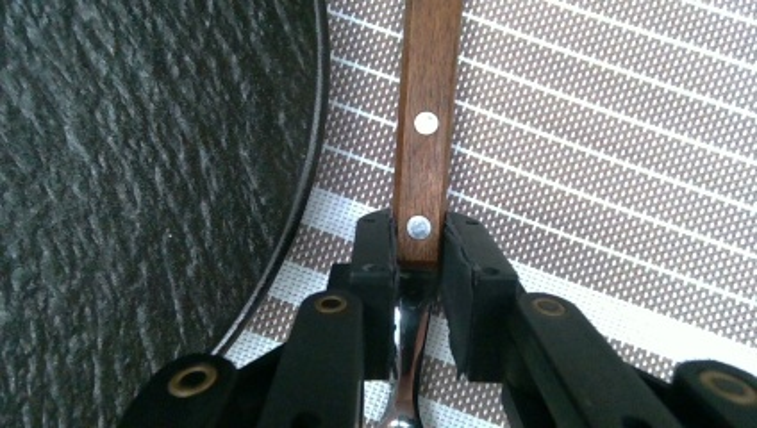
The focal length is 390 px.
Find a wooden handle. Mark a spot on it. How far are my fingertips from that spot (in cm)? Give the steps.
Where the fingertips would meet: pixel (408, 236), depth ≈ 11.2 cm
Wooden handle: pixel (418, 193), depth ≈ 8.7 cm
Forward = object depth − fingertip depth = 8.7 − 11.2 = -2.5 cm
Right of the fingertips ≈ 0.0 cm
Down from the fingertips ≈ -1.1 cm
Straight-line distance = √(forward² + right² + down²) = √((-2.5)² + 0.0² + (-1.1)²) = 2.7 cm
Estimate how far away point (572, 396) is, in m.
0.048
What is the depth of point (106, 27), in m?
0.106
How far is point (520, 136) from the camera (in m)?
0.113
